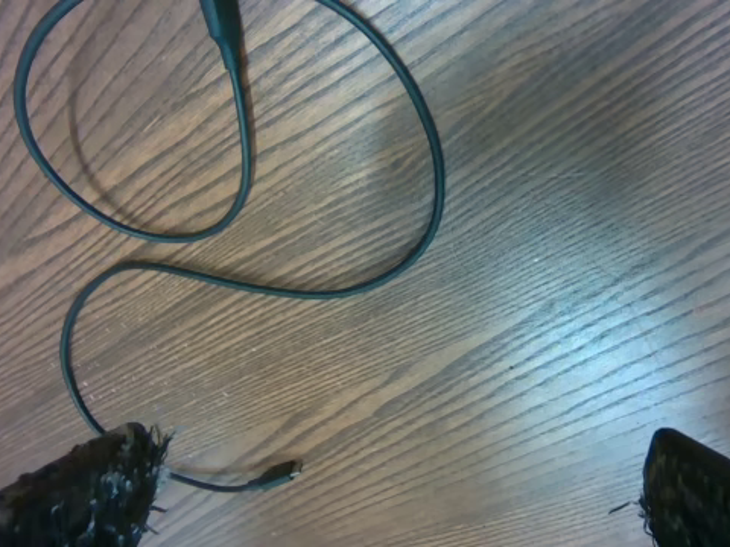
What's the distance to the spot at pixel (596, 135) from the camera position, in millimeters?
About 183 mm.
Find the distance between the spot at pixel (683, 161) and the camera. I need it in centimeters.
It's roughly 17.9 cm from the lens.
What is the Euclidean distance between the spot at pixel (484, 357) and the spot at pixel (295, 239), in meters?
~0.109 m
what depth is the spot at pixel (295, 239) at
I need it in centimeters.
Depth: 24.0 cm.
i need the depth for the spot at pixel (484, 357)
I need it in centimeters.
The camera is 24.2 cm from the spot at pixel (484, 357).
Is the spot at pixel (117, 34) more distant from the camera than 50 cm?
No
